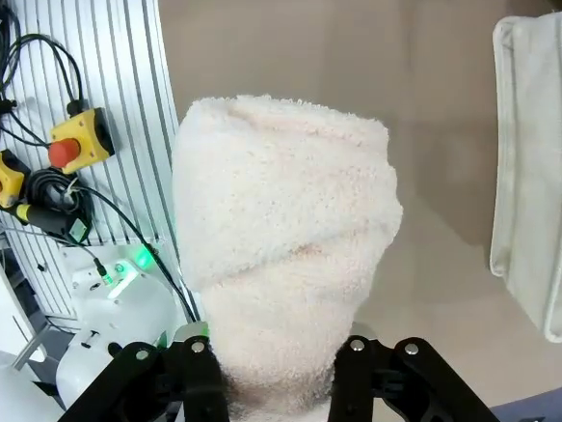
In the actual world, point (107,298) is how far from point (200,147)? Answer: 0.498m
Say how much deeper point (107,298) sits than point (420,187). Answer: 0.170m
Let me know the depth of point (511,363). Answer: 0.399m
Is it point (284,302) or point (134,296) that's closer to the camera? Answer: Point (284,302)
